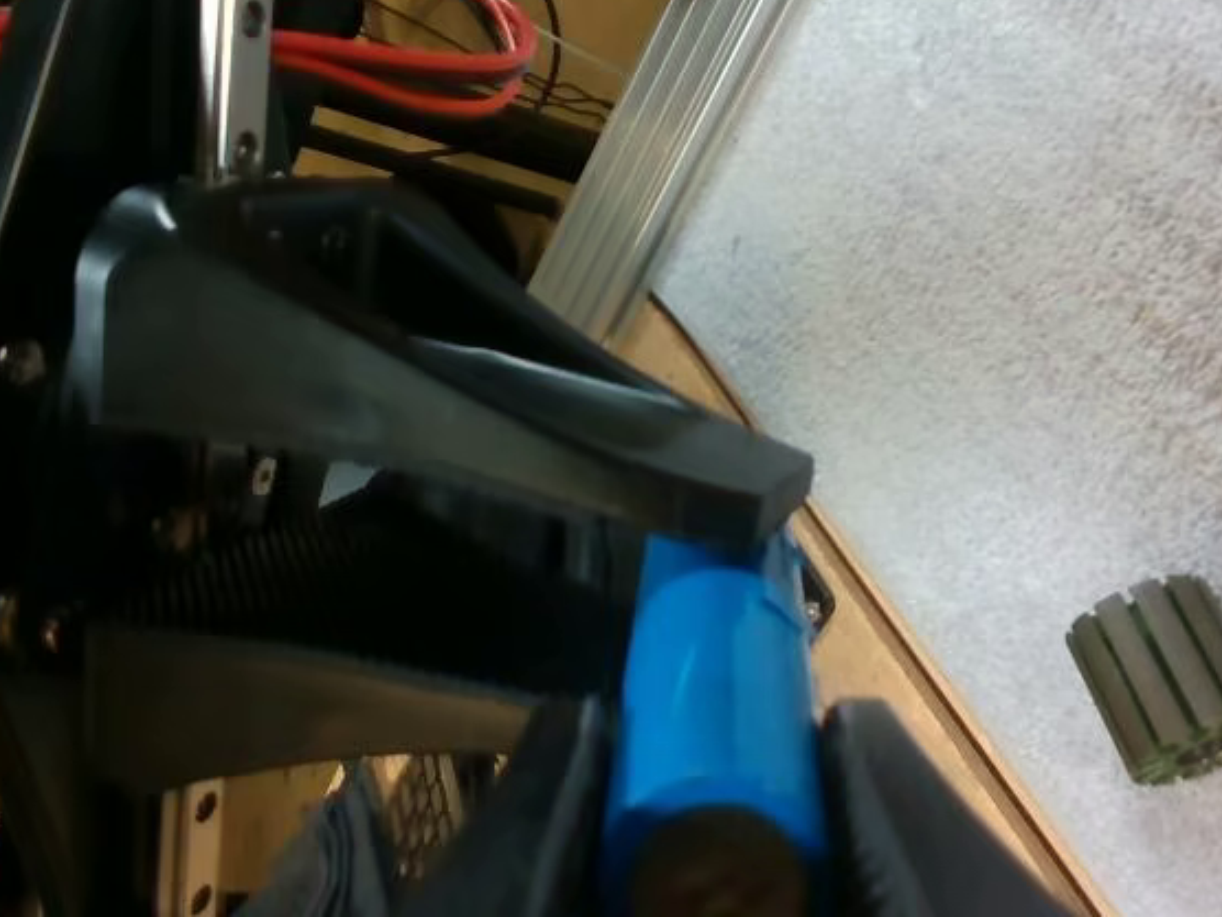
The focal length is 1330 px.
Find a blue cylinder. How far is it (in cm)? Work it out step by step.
Pixel: (715, 735)
Edge pixels: (617, 725), (813, 722)
Apparent size = √((813 - 617)² + (725 - 722)²) = 196 px
True size ≈ 1.5 cm
Depth = focal length · true size / apparent size = 1330 · 1.5 / 196 = 10.2 cm
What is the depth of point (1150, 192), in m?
0.408
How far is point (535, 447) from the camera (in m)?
0.141
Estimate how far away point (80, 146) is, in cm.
15.7
